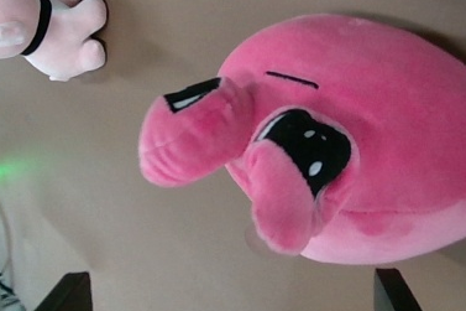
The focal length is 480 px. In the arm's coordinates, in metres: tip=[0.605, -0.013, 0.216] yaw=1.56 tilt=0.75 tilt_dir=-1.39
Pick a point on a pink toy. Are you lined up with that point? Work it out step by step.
Pink toy: pixel (362, 141)
Going straight down, the gripper lands at: (292, 241)
Offset right in the picture ≈ 0.001 m
Offset up in the picture ≈ 0.029 m
Picture right, in the arm's axes = (cos(yaw), sin(yaw)) = (cos(1.56), sin(1.56)) = (0.011, 1.000)
Picture up, in the arm's axes = (-sin(yaw), cos(yaw)) = (-1.000, 0.011)
Move = offset right · picture right + offset up · picture up = 0.001 · (0.011, 1.000) + 0.029 · (-1.000, 0.011) = (-0.029, 0.001) m
Goal = tip + move = (0.605, -0.013) + (-0.029, 0.001) = (0.576, -0.012) m
Length of the move = √((-0.029)² + 0.001²) = 0.029 m
Lined up (within 0.02 m)? 0.029 ≥ 0.02, so no
